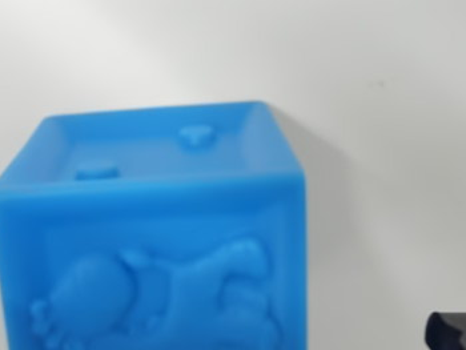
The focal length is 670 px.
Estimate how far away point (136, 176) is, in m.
0.119
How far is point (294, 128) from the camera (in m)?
0.160
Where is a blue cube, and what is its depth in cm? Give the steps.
Pixel: (149, 226)
Edges: (1, 288), (305, 268)
Apparent size = √((305 − 1)² + (288 − 268)²) = 305 px
True size ≈ 5.2 cm
Depth = focal length × true size / apparent size = 670 × 5.2 / 305 = 11.4 cm
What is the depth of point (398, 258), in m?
0.169
